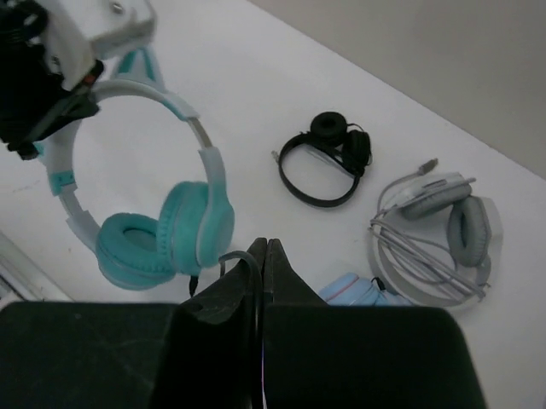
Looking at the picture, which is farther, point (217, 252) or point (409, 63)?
point (409, 63)

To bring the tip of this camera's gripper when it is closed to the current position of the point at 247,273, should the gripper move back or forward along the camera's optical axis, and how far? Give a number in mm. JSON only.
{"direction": "back", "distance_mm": 51}

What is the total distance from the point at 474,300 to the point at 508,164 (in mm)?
338

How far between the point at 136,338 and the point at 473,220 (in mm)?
558

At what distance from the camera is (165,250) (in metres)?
0.29

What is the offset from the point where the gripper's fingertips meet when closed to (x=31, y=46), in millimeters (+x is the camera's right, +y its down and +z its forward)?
(-143, -113, 50)

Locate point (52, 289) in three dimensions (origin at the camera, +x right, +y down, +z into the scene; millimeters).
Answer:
(-332, 127, 482)

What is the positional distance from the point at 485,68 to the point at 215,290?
66.8 centimetres

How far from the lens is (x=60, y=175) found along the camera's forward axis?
33.2 centimetres

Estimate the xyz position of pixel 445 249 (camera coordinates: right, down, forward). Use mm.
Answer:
(282, 80, 568)

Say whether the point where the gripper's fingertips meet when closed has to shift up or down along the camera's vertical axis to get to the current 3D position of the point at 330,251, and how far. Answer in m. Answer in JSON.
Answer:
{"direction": "down", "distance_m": 0.062}

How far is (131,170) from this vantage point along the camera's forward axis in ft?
1.88

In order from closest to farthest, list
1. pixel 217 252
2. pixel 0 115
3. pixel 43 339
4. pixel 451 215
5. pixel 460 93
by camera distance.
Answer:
pixel 43 339 < pixel 0 115 < pixel 217 252 < pixel 451 215 < pixel 460 93

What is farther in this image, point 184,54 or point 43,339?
point 184,54

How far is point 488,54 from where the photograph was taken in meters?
0.56

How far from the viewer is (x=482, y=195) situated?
2.053 feet

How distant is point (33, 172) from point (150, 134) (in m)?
0.20

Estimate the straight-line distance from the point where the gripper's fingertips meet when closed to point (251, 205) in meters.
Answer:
0.42

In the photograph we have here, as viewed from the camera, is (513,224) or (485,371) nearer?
(485,371)

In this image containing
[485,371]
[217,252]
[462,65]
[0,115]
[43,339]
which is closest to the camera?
[43,339]

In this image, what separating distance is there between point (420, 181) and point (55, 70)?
485 mm

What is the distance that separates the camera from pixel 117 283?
12.96 inches

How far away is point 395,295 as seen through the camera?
1.560ft

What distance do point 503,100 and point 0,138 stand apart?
2.350ft

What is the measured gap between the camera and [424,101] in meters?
0.70

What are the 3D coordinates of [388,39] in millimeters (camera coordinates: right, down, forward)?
(212, -319, 652)

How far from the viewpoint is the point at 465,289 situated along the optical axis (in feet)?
1.71
